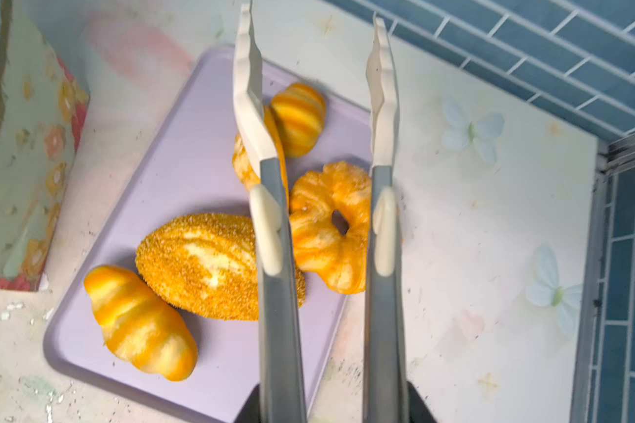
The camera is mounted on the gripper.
What's the grasp width for the striped roll seen at <299, 106> in millimeters? Leave out the unit.
Answer: 60
